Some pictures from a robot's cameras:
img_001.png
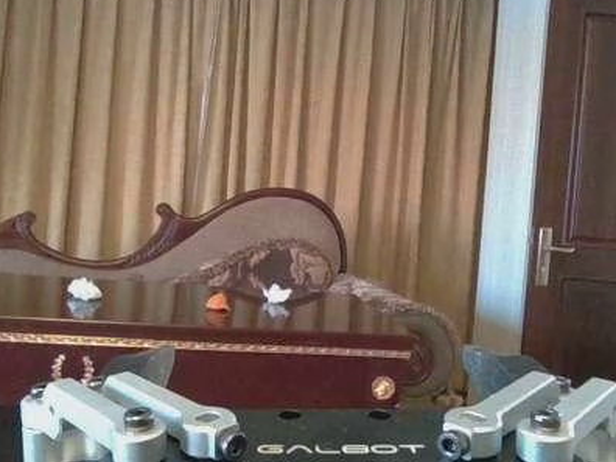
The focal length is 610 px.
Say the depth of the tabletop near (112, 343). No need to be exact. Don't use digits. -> one hundred one centimetres
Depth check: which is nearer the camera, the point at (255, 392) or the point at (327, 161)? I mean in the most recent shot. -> the point at (255, 392)
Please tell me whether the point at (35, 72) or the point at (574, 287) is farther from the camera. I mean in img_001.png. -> the point at (35, 72)
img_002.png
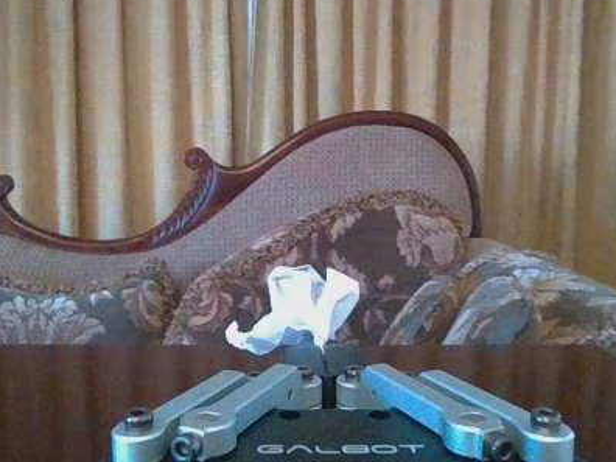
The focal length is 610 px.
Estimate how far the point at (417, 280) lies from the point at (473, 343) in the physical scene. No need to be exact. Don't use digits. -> fifty-one centimetres
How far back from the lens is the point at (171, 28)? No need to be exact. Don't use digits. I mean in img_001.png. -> three hundred five centimetres
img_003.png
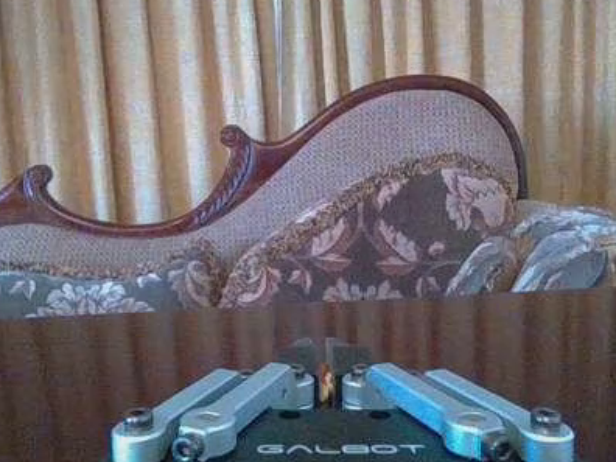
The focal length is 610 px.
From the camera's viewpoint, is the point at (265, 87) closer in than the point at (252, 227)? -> nope
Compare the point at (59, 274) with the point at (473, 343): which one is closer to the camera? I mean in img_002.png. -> the point at (473, 343)
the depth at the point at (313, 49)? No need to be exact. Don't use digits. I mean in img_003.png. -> two hundred fifteen centimetres
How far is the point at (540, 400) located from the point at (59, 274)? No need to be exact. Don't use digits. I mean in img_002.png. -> one hundred forty-one centimetres
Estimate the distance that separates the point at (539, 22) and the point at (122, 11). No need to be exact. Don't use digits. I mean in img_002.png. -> one hundred fifty-two centimetres
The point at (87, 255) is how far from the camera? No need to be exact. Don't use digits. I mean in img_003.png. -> one hundred sixty-two centimetres
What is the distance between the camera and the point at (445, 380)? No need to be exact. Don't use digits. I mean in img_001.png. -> one hundred ninety-three centimetres
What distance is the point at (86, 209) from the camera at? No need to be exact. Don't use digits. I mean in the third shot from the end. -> three hundred two centimetres
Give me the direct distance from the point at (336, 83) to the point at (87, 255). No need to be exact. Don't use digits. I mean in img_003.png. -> one hundred eight centimetres
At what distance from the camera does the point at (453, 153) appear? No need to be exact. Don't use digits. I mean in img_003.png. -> one hundred forty-eight centimetres
